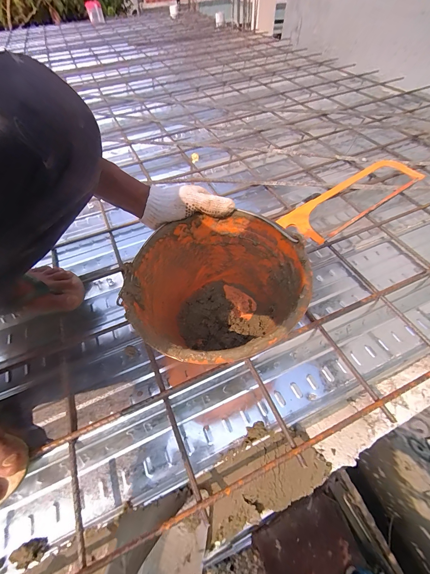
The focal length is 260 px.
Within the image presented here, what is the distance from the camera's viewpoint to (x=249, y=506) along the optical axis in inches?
14.90

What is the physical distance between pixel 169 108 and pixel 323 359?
1.275 metres

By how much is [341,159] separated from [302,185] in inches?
8.28

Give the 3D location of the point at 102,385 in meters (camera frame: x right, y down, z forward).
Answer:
(-0.192, 0.168, 0.439)

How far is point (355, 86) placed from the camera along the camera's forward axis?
1166 millimetres

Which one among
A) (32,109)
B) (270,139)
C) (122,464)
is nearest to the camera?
(32,109)

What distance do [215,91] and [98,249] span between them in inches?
44.32

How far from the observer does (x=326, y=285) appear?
1.786ft

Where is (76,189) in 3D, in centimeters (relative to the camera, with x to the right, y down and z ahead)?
(-14.9, -10.5, 27.8)

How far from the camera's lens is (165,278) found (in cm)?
43.8

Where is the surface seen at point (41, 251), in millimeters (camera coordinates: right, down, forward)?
(-253, -52, 377)

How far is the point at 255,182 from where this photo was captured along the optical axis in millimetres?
725

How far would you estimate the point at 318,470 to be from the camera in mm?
400

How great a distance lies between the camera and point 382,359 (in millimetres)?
499

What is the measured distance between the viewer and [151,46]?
1.914 m

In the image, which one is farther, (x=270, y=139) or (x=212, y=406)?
(x=270, y=139)

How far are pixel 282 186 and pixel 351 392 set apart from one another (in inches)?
21.27

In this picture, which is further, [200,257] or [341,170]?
[341,170]

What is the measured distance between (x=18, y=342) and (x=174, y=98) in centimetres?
121.8

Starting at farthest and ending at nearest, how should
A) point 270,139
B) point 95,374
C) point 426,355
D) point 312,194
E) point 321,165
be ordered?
point 270,139 → point 321,165 → point 312,194 → point 426,355 → point 95,374

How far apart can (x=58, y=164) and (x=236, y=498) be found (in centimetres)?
48.5

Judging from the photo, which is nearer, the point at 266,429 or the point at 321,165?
the point at 266,429

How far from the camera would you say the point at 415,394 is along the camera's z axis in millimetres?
461
